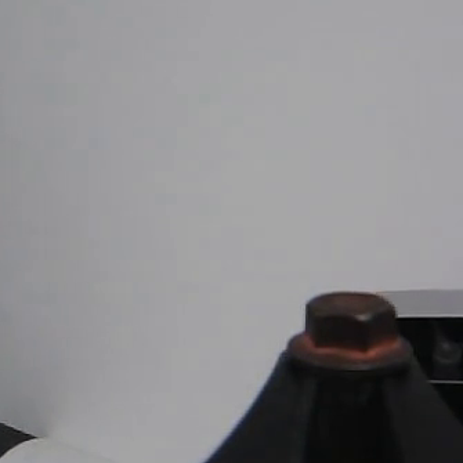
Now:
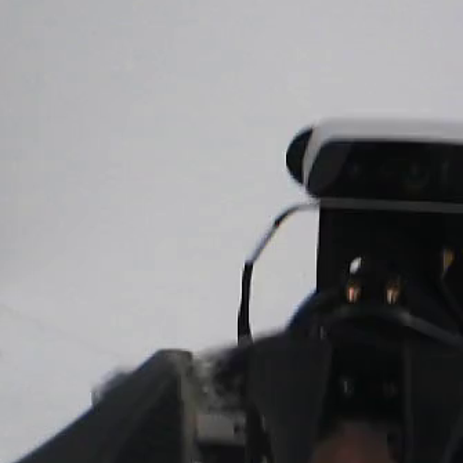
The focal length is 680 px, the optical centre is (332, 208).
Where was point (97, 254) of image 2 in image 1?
[160, 385]
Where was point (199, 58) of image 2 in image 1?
[245, 187]
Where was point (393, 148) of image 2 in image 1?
moved
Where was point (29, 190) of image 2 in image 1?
[94, 326]
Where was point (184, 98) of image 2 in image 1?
[233, 225]
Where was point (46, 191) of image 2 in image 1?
[110, 326]
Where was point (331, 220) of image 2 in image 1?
moved
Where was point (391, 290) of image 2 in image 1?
moved
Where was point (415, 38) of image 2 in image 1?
[444, 146]
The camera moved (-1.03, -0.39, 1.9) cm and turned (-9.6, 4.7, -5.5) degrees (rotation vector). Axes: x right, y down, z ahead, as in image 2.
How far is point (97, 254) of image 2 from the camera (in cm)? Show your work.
Same point in image 1: (160, 385)
Lens distortion: small
With the camera's turn undone = (160, 385) rotated by (9.6, -4.7, 5.5) degrees = (94, 251)
Parallax in x = 94 - 97 = -3 px, too small to triangulate
Depth ≈ 77.7 cm
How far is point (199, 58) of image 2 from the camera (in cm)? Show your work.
Same point in image 1: (245, 187)
Lens distortion: small
With the camera's turn undone = (245, 187) rotated by (9.6, -4.7, 5.5) degrees = (193, 59)
Parallax in x = 193 - 199 = -6 px, too small to triangulate
Depth ≈ 68.2 cm
